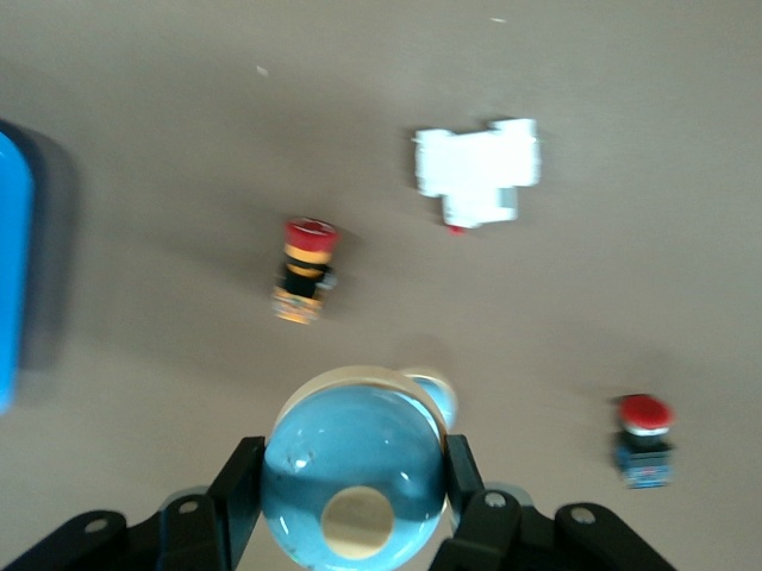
[request] A shout from the camera bounces off each object. Which of the blue bell or the white breaker sends its echo back slower?
[reply] the white breaker
[request] With y pointing up, when moving the mouse from the blue bell to the white breaker, is the vertical offset negative or positive?
[reply] positive
[request] If the image were flipped left-to-right, on which side of the white breaker would the red-capped push button located at <305, 268> be, left or right?
[reply] right
[request] If this scene were split into depth-ordered layers for compositing, would the layer for the white breaker sit below the layer for the blue bell?
[reply] yes
[request] Suppose a coordinate system puts the blue bell at a lower x than the white breaker. Toward which image side, right or left, does x increase?
[reply] right
